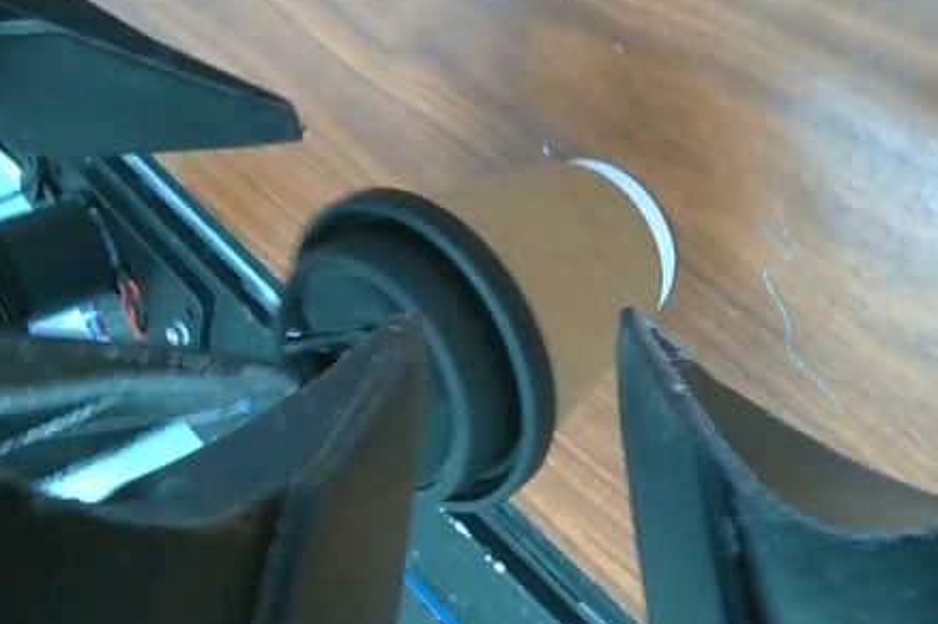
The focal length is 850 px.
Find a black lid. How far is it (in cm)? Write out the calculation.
Position in the image: (383, 256)
Edge pixels: (316, 219), (539, 459)
Size in pixels = √((539 − 316)² + (459 − 219)²) = 328 px
True size ≈ 8.3 cm
Distance from the camera = focal length × true size / size in pixels = 850 × 8.3 / 328 = 21.5 cm
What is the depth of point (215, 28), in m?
0.388
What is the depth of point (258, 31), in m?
0.368
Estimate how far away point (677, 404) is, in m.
0.098
